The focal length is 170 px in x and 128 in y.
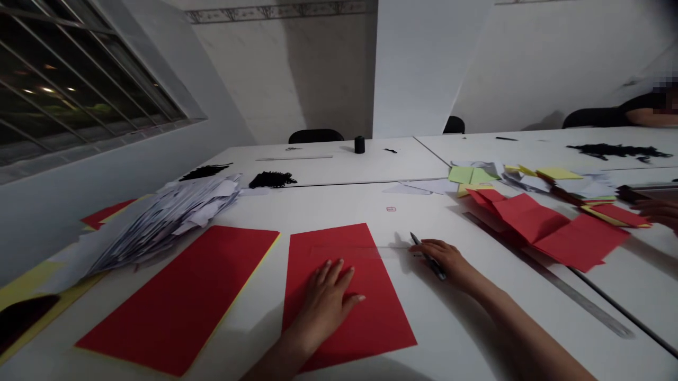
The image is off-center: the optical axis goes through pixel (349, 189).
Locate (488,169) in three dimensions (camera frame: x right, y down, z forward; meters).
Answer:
(0.558, -0.108, 0.670)

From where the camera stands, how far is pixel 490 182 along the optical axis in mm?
625

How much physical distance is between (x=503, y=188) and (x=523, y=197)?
0.077 m

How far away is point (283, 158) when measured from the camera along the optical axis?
0.891 meters

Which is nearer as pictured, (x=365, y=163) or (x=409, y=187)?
(x=409, y=187)

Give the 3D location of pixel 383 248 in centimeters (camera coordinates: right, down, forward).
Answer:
(8.1, 18.9, 40.7)

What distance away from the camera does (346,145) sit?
3.284 feet

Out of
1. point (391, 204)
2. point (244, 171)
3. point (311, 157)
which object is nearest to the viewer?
point (391, 204)

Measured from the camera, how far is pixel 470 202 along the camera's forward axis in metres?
0.533

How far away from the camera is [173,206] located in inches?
18.09

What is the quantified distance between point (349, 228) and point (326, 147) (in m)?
0.712

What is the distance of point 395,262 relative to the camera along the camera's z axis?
379 mm

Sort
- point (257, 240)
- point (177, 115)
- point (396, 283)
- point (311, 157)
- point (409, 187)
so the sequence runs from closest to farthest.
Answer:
point (396, 283), point (257, 240), point (409, 187), point (311, 157), point (177, 115)

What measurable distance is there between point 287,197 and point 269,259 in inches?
10.65

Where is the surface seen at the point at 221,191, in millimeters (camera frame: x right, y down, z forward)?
(-374, 5, 486)

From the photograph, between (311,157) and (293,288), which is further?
(311,157)

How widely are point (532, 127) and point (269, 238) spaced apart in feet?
10.154

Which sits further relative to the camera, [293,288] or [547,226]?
[547,226]

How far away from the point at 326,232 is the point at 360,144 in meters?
0.625

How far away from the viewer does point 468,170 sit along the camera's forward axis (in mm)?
680

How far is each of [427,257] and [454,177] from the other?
0.473 m

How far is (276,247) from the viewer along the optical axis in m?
0.421

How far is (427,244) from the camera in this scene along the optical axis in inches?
14.07
